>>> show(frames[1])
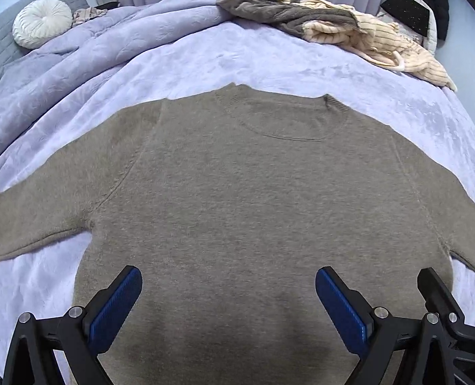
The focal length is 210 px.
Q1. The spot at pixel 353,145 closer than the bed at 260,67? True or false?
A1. True.

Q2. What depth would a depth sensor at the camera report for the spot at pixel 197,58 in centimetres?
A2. 32.0 cm.

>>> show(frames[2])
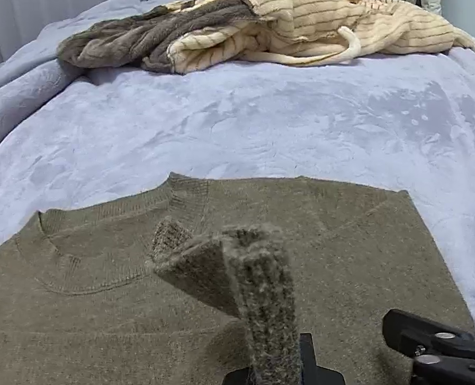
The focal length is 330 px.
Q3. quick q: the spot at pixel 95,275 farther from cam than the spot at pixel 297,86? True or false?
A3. False.

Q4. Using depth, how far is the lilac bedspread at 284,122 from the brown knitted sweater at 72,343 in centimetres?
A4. 27.5 cm.

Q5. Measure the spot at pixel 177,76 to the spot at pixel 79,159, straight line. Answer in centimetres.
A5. 20.6 cm.

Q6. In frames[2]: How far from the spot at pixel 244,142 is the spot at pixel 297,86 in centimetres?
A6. 11.8 cm.

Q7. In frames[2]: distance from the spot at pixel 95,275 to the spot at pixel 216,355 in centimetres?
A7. 11.3 cm.

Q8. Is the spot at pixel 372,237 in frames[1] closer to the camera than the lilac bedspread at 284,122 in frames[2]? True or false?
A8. True.

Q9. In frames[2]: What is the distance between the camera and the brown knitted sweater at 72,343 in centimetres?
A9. 17.9 cm.

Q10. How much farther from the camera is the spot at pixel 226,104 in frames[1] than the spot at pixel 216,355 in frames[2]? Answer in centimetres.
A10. 9.4 cm.

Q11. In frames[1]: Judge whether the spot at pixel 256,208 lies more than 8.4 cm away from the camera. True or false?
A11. True.

